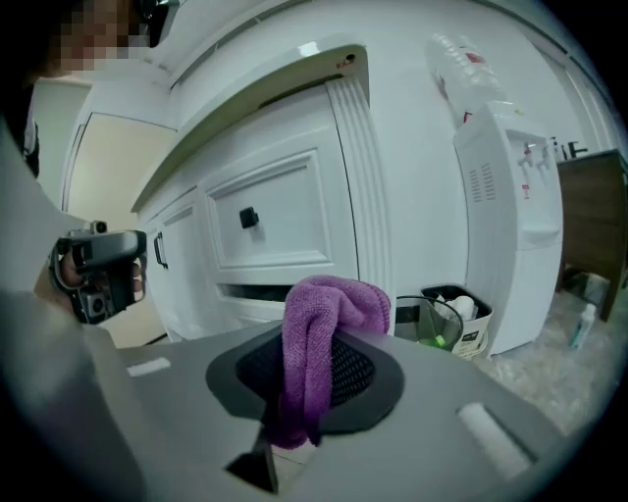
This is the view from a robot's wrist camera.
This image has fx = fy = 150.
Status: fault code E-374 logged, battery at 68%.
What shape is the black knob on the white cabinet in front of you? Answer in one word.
Square
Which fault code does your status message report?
Fault code E-374
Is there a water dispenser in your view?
Yes, a white water dispenser stands on the right.
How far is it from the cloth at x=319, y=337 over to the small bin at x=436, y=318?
0.513 metres
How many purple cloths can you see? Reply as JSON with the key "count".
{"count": 1}
